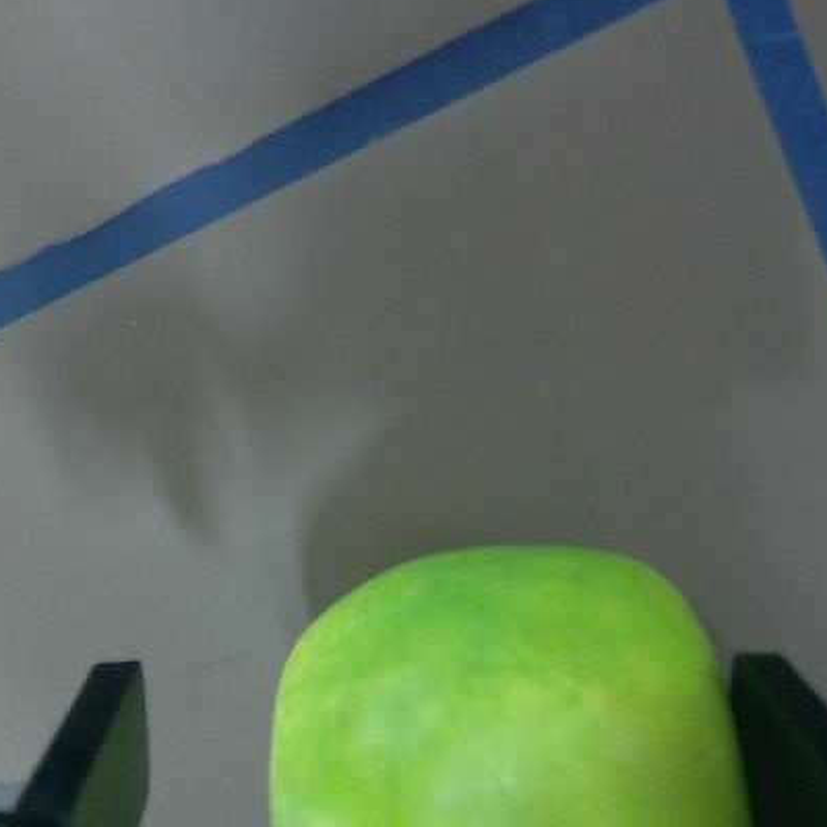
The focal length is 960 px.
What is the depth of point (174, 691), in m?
0.195
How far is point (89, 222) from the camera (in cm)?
17.8
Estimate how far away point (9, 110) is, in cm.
17.5
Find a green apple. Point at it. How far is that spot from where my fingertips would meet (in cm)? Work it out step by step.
Where the fingertips would meet: pixel (431, 678), depth ≈ 16.0 cm
Green apple: pixel (486, 687), depth ≈ 13.4 cm
Forward = object depth - fingertip depth = 13.4 - 16.0 = -2.6 cm
Right of the fingertips ≈ 0.6 cm
Down from the fingertips ≈ -0.8 cm
Straight-line distance = √(forward² + right² + down²) = √((-2.6)² + 0.6² + (-0.8)²) = 2.8 cm
